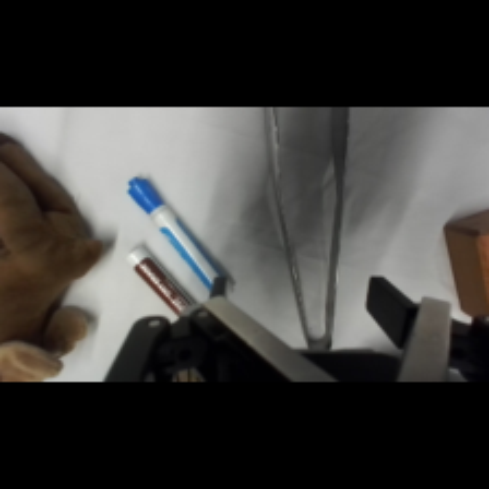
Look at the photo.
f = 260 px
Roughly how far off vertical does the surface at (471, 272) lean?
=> about 2°
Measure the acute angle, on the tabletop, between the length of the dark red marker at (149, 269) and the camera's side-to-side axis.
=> about 52°
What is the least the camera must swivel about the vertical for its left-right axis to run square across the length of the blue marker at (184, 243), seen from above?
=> about 38°
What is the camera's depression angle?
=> about 77°
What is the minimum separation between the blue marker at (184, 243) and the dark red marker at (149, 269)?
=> about 2.1 cm
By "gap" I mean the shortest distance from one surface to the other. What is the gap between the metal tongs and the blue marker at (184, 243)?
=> about 6.2 cm
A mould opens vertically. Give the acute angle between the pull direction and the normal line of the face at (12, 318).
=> about 40°
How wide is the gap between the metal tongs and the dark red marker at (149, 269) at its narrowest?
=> about 9.0 cm
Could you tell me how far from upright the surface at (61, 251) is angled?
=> about 58°
